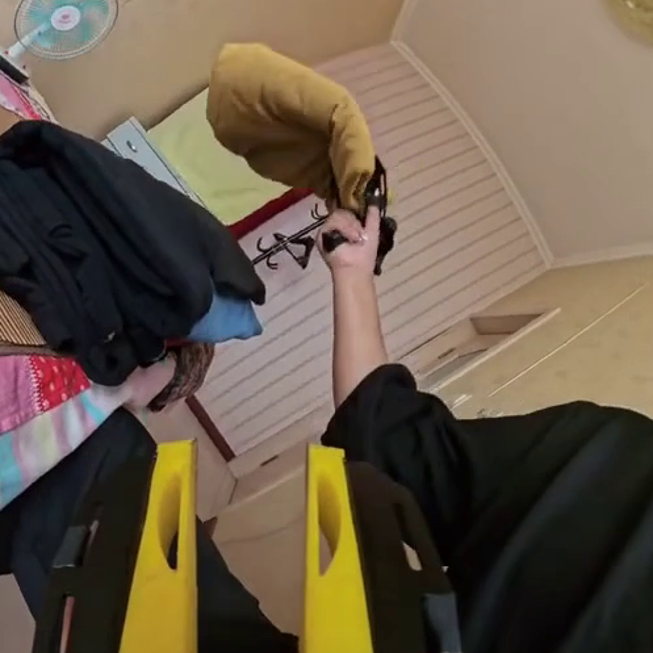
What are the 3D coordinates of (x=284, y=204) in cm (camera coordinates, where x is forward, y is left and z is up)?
(270.6, 27.3, 89.4)

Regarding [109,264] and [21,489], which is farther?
[109,264]

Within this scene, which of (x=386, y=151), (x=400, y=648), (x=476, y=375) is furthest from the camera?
(x=386, y=151)

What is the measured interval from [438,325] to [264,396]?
151.2 cm

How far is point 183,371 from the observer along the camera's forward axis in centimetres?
95.1

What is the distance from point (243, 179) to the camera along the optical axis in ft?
8.052

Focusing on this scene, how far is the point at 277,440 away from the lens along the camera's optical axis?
2.885m

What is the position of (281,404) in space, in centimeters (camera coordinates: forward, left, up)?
(291.3, 35.3, -60.9)

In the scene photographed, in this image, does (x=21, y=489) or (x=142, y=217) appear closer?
(x=21, y=489)

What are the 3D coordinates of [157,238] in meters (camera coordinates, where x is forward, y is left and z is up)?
(0.459, 0.211, 0.126)

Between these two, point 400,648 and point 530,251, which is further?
point 530,251

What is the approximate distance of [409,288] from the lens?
2.987m

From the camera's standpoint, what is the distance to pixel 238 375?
284.2cm

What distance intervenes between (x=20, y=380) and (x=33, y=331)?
9.1 cm

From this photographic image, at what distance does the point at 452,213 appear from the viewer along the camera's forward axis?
301.3 centimetres

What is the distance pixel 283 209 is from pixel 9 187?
2.495m

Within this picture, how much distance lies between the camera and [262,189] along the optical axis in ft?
8.146

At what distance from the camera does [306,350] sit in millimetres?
2901

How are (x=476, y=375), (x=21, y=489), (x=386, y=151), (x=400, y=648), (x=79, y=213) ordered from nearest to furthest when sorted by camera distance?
1. (x=400, y=648)
2. (x=21, y=489)
3. (x=79, y=213)
4. (x=476, y=375)
5. (x=386, y=151)

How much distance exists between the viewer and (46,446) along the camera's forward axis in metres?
0.329

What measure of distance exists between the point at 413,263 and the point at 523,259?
1040 millimetres

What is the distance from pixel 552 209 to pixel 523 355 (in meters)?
1.738

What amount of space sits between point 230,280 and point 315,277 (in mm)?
2158
